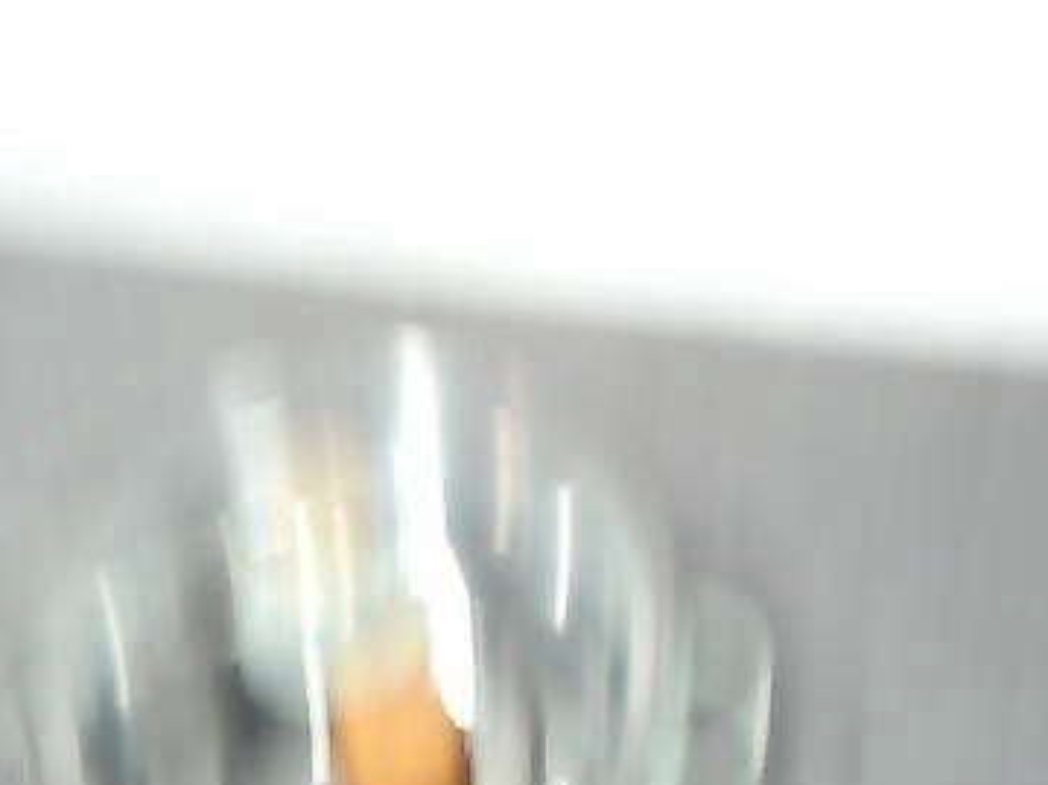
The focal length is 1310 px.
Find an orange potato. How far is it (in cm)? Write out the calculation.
Location: (395, 742)
Endpoints: (338, 780), (465, 747)
Apparent size = √((465 − 338)² + (780 − 747)²) = 131 px
True size ≈ 5.0 cm
Depth = focal length × true size ÷ apparent size = 1310 × 5.0 ÷ 131 = 50.0 cm
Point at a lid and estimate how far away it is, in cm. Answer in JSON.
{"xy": [170, 742], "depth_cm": 54.5}
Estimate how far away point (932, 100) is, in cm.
71.8
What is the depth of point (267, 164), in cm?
85.5
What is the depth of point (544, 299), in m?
0.81
